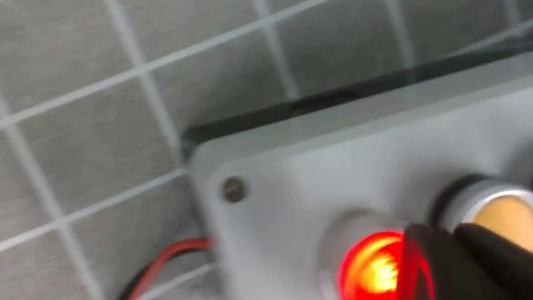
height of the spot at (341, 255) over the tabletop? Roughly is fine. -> 76mm
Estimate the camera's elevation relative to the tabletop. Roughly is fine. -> 196mm
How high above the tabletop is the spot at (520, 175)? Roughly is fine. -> 69mm
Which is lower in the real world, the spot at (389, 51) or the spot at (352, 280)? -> The spot at (389, 51)
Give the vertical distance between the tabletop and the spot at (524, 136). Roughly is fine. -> 67mm
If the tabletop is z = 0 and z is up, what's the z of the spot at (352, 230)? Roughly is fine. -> 74mm
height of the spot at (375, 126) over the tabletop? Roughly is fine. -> 66mm
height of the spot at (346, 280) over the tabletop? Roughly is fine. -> 79mm
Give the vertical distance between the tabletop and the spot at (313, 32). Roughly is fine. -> 0mm
